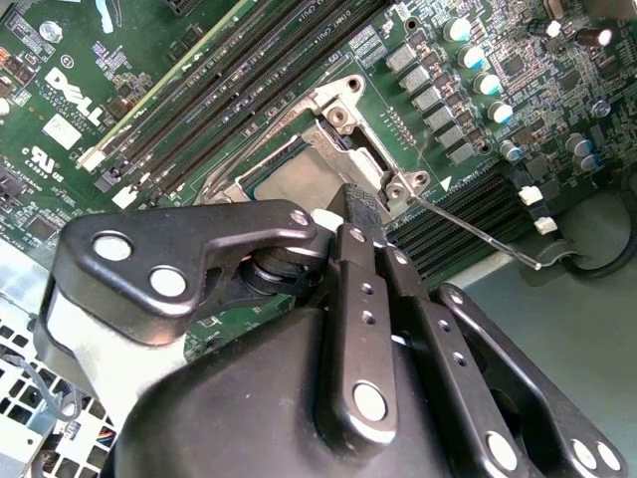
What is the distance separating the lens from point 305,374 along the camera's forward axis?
0.073m

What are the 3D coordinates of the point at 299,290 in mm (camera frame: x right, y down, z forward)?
(-6, 16, 118)

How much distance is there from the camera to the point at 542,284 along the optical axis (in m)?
0.190

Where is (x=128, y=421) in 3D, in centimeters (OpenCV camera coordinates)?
(-2.7, 2.7, 5.7)

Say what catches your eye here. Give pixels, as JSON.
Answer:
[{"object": "thin wire locking lever", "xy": [480, 233]}]

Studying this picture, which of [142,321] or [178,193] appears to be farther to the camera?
[178,193]

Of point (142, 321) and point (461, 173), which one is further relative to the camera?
point (461, 173)

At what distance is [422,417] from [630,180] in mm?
170

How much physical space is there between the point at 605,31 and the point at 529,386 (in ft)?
0.459

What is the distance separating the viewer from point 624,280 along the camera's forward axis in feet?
0.539

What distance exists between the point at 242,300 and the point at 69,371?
50 millimetres

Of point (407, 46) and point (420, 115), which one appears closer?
point (407, 46)

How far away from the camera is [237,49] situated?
15.7 cm

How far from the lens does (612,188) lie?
19.2cm

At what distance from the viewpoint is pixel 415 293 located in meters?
0.109

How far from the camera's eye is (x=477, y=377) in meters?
0.081

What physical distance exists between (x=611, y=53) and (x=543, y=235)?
8.6 centimetres

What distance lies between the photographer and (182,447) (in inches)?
2.08
